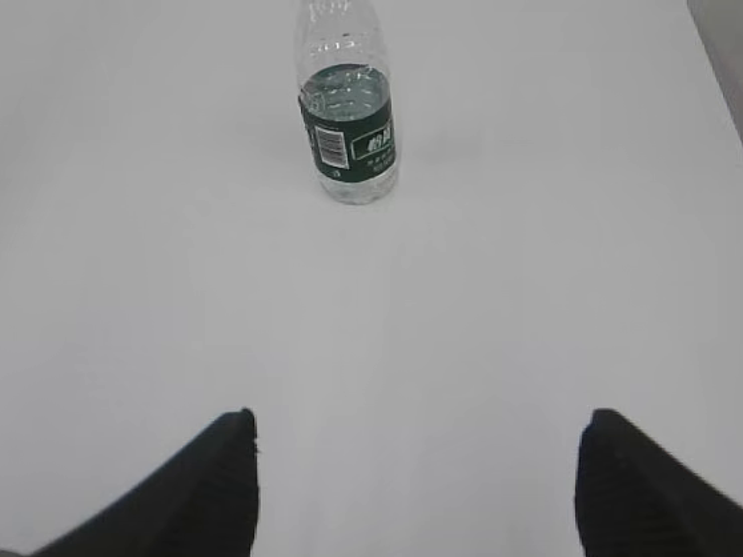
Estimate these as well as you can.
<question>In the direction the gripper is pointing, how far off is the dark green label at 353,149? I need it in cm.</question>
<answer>33.5</answer>
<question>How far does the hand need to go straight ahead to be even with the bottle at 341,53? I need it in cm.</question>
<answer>32.4</answer>
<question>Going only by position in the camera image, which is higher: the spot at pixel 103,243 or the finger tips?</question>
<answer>the spot at pixel 103,243</answer>
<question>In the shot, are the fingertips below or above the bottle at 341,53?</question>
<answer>below</answer>
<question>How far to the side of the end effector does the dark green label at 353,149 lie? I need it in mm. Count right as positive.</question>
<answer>-33</answer>
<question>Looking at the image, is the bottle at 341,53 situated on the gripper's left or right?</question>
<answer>left</answer>
